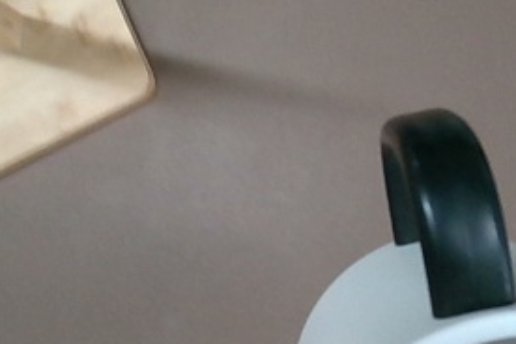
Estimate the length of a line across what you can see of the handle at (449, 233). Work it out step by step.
True span: about 4.1 cm
Edges: (423, 111), (466, 312)
Apparent span = sqrt((466 - 423)^2 + (312 - 111)^2) = 206 px
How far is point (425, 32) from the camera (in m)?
0.47
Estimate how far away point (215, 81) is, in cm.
48.1
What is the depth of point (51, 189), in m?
0.49
